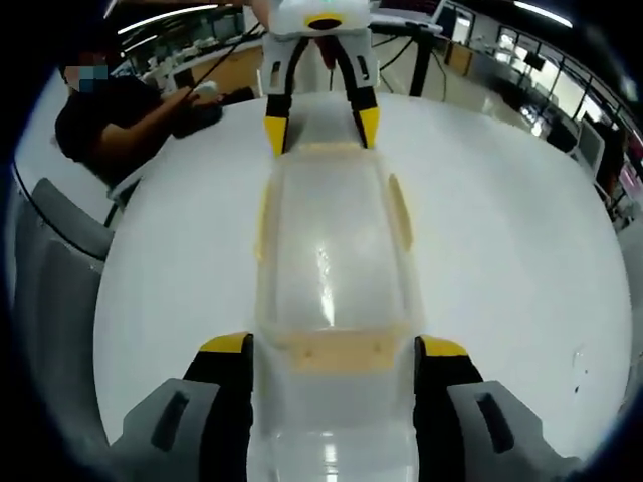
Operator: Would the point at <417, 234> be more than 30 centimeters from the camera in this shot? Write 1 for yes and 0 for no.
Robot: 0
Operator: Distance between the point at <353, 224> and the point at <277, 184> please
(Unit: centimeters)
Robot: approximately 8.2 centimeters
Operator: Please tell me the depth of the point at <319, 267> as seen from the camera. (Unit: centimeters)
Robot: approximately 15.2 centimeters
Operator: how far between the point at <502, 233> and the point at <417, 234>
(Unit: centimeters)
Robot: approximately 10.3 centimeters
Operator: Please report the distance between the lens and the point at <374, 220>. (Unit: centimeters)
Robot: approximately 17.0 centimeters
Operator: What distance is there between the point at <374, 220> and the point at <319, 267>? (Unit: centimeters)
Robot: approximately 5.9 centimeters
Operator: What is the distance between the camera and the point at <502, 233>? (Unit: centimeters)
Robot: approximately 16.3 centimeters
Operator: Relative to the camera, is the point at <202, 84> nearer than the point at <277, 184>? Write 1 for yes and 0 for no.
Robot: 0
